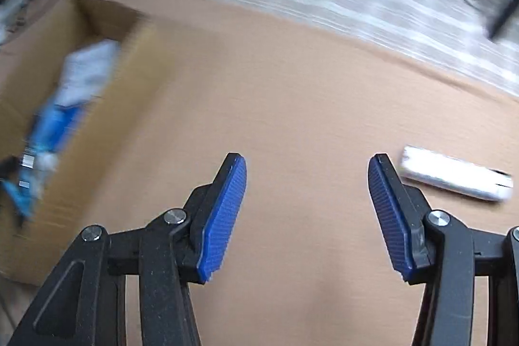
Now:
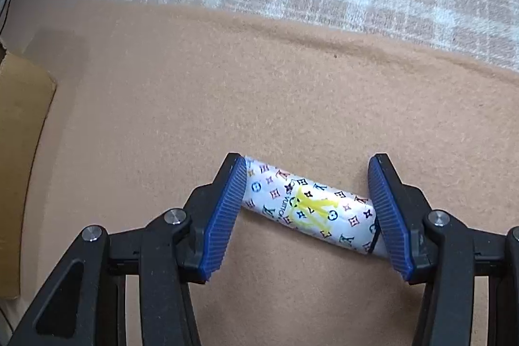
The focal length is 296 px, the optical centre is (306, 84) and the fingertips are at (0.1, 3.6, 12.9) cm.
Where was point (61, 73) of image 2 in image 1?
[186, 58]
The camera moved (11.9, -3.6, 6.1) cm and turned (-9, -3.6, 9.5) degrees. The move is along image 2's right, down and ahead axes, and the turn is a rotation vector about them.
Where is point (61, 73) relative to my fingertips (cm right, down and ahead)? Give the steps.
Same point in image 1: (186, 58)
Lens distortion: too large to triangulate
Estimated depth ≈ 20.3 cm
Right of the camera ≈ -22.6 cm
Down from the camera ≈ -1.0 cm
From the fingertips = (right, down, depth) − fingertips = (-22.6, -1.0, 20.3) − (0.1, 3.6, 12.9) = (-22.7, -4.6, 7.4) cm
Is that point where the fingertips would close? no
